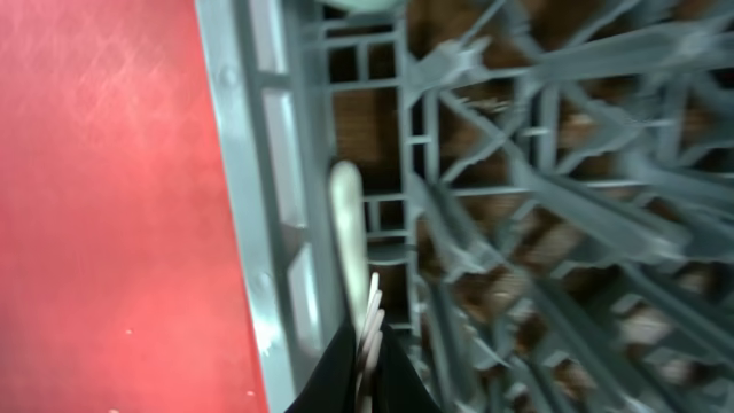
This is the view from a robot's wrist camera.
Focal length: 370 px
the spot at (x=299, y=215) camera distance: 12.3 centimeters.
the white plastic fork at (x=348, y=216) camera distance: 16.0 centimeters.
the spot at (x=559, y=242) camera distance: 19.1 centimeters.
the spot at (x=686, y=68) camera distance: 15.2 centimeters.
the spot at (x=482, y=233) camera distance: 18.2 centimeters.
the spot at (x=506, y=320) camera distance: 19.5 centimeters.
